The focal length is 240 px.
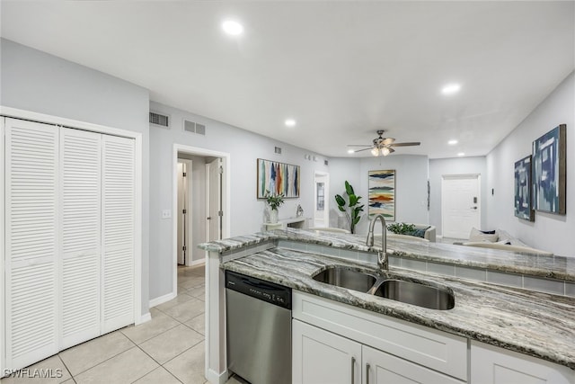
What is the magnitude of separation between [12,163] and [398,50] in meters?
3.18

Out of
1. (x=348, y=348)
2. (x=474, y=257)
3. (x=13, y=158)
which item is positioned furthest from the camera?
(x=13, y=158)

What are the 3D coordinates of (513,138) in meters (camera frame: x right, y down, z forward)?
(3.96, -0.93, 4.22)

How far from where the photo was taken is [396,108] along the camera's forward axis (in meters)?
3.26

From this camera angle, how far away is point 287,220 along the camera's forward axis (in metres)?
5.43

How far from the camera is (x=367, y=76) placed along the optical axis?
7.89 ft

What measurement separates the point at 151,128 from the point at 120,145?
69cm

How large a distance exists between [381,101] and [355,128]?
1.29 meters

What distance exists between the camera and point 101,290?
7.72 feet

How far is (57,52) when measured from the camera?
2.04 metres

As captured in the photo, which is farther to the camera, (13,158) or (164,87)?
(164,87)

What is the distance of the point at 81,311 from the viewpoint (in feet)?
7.32

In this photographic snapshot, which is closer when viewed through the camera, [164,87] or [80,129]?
[80,129]

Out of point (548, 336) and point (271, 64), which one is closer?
point (548, 336)

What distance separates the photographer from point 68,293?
2.15 meters

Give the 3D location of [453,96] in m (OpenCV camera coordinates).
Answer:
(1.94, -1.12, 2.83)

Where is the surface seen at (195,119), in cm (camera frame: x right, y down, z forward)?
(-137, -108, 358)

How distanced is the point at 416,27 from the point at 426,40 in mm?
202

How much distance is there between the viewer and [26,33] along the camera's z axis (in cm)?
181

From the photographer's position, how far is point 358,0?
1453mm

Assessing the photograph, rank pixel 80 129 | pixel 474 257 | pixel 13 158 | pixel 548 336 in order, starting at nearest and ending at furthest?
1. pixel 548 336
2. pixel 474 257
3. pixel 13 158
4. pixel 80 129

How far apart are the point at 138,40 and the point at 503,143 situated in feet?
21.1

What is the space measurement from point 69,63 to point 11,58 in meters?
0.37
